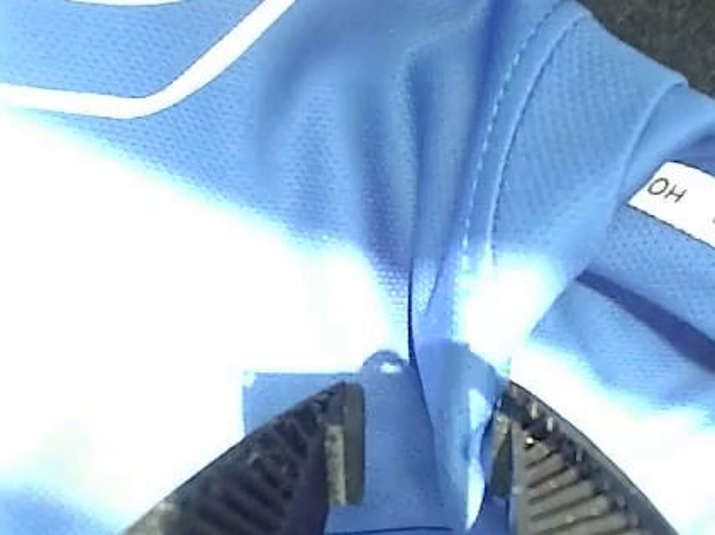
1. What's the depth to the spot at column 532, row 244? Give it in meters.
0.12 meters
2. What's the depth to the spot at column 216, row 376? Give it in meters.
0.14 meters
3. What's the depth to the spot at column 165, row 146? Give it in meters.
0.14 meters
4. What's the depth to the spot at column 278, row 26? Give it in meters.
0.14 meters
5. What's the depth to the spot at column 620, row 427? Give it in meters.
0.14 meters
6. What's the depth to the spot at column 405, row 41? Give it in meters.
0.14 meters
